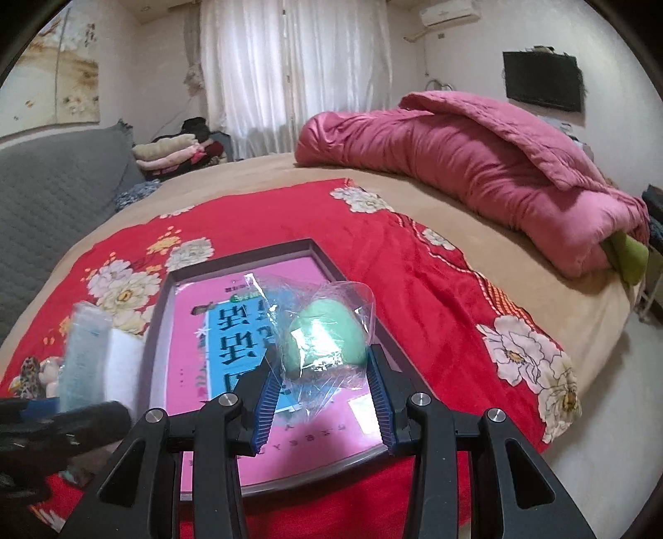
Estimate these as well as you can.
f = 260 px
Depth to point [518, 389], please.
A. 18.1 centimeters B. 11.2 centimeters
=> A.
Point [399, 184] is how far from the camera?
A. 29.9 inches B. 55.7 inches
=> A.
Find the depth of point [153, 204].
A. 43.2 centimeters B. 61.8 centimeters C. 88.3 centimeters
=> C.
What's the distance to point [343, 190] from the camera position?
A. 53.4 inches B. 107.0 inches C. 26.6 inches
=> C.
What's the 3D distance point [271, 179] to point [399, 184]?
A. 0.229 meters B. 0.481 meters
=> B.
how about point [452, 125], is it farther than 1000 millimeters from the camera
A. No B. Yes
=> A.
